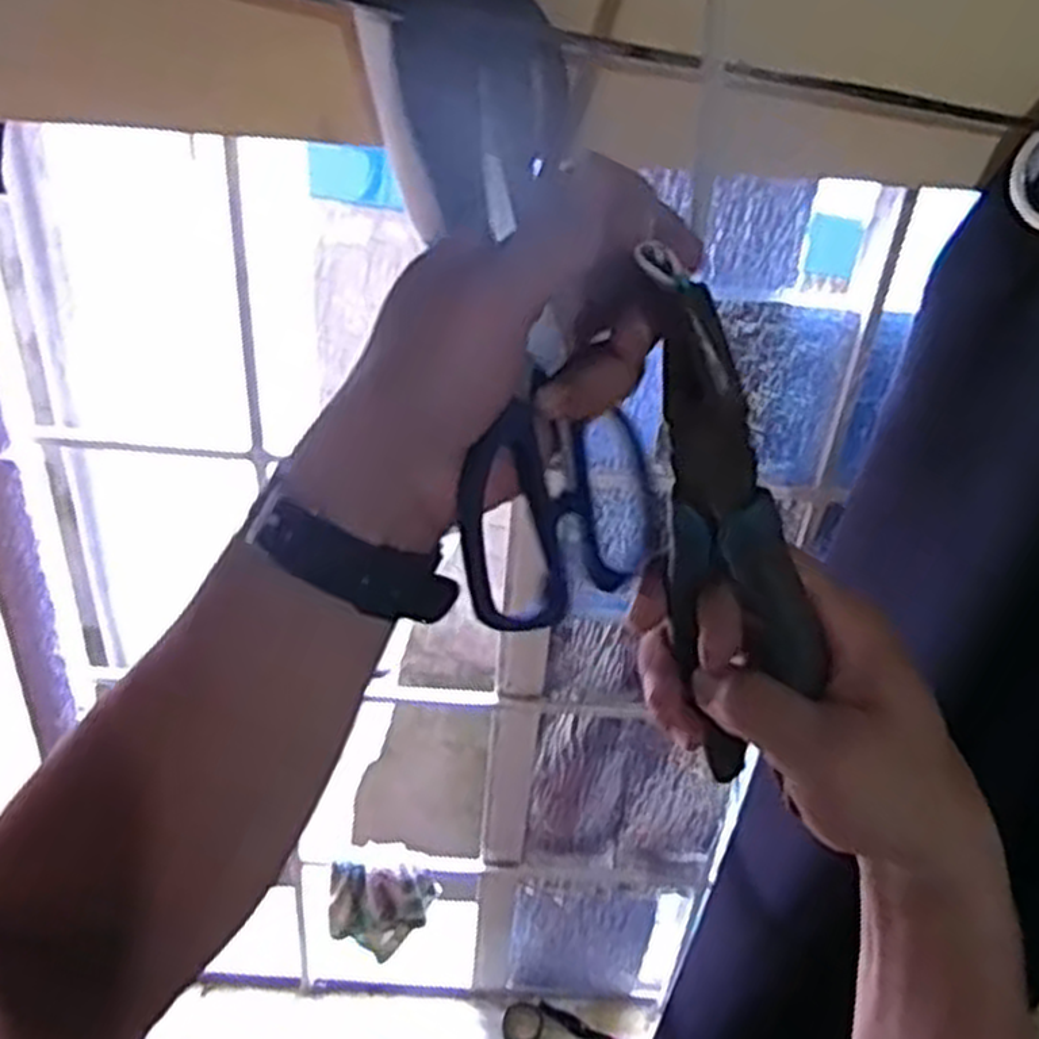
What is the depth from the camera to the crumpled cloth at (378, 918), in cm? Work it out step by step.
Edges: (329, 893), (440, 893)
Physical span parallel to the image plane ≈ 10.9 cm
Span in pixels = 440 - 329 = 111 px
Focal length ≈ 1070 px
Depth = focal length · physical span / span in pixels = 1070 · 10.9 / 111 = 105.1 cm
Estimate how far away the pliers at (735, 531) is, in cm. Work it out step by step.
Edges: (682, 285), (813, 700)
Physical span parallel to the image plane ≈ 14.7 cm
Span in pixels = √((813 - 682)² + (700 - 285)²) = 435 px
Depth = focal length · physical span / span in pixels = 1070 · 14.7 / 435 = 36.2 cm
